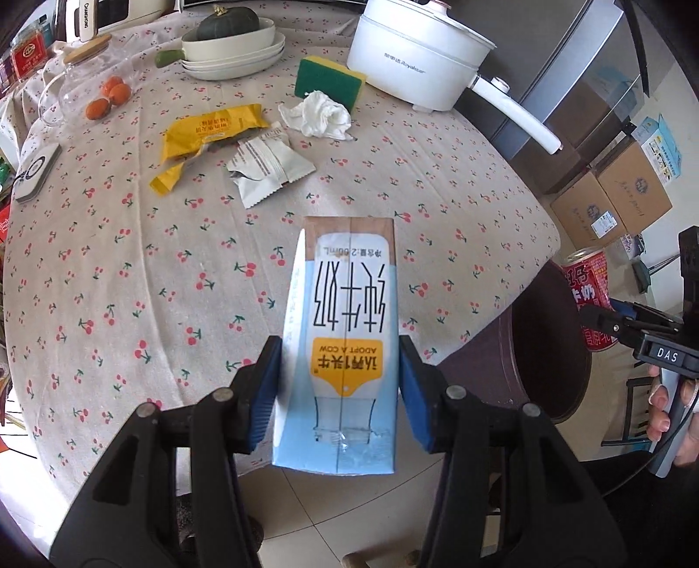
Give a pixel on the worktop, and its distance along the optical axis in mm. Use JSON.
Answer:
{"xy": [130, 271], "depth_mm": 174}

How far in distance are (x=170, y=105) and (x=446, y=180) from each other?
386 millimetres

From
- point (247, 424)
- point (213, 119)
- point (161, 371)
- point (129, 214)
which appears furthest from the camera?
point (213, 119)

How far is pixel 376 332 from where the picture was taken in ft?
0.345

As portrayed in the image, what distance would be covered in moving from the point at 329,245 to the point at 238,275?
0.348 ft

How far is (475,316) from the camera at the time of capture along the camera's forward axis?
21.6cm

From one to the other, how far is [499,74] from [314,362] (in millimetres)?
674

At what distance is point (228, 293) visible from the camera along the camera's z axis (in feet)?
0.628

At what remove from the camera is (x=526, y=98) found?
365 millimetres

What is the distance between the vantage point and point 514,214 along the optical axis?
312 mm

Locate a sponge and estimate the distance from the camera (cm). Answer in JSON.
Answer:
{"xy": [328, 81], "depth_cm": 27.0}

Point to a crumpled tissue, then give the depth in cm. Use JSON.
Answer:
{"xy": [321, 114], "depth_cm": 27.1}

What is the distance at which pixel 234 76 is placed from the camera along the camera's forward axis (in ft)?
0.964

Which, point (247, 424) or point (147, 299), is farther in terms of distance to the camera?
point (147, 299)

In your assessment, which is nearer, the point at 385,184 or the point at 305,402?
the point at 305,402

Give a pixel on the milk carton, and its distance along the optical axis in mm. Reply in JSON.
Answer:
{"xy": [343, 344], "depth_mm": 103}

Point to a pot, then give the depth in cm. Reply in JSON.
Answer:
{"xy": [415, 57], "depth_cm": 28.2}

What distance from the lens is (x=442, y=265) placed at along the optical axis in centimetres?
23.1

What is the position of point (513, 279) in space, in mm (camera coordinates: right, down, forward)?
(194, 5, 251)

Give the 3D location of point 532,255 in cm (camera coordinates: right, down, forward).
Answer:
(25.3, -2.6, 28.2)

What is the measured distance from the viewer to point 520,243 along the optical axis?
28.5 centimetres

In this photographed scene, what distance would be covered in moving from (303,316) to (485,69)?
68.1cm
